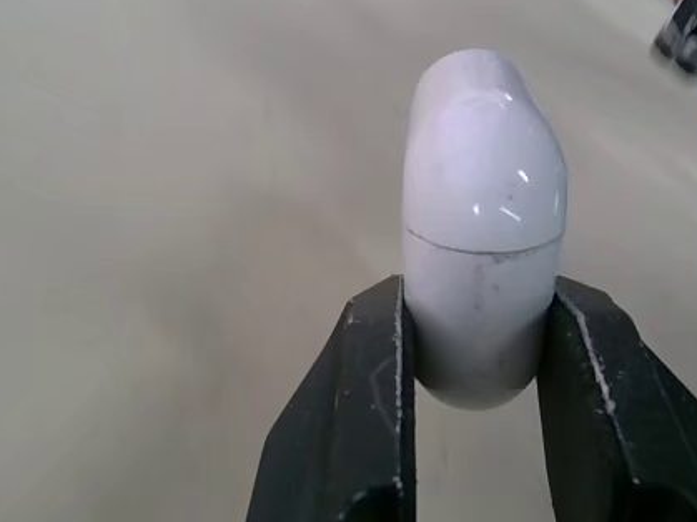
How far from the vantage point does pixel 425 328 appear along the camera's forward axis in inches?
3.15

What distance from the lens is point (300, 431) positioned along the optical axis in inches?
2.65

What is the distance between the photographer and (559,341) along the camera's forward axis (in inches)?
2.99

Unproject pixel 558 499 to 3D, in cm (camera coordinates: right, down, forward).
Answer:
(2.4, 2.8, 7.4)

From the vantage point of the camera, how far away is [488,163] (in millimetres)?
72

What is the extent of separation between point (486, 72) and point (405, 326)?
35 millimetres

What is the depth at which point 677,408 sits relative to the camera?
0.063 metres

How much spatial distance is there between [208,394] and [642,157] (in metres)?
0.219

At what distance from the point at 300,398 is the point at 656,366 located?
39 millimetres

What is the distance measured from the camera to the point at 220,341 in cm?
11.5

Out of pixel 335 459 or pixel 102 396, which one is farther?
pixel 102 396

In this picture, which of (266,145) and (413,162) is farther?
(266,145)

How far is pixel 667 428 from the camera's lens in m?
0.061

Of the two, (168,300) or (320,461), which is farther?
(168,300)

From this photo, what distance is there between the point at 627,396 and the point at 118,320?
0.260 ft

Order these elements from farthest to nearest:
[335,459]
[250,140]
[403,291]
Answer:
[250,140], [403,291], [335,459]

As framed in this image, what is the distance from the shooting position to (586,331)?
0.073 meters

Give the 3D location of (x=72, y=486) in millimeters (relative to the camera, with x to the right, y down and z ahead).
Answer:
(-37, 30, 92)

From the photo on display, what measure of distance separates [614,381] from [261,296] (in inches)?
2.90

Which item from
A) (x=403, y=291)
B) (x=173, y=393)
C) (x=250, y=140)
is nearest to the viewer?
(x=403, y=291)

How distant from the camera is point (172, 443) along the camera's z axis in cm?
10.1

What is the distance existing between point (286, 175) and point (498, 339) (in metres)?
0.083

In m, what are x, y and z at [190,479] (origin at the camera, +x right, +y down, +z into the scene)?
(-0.023, 0.032, 0.099)
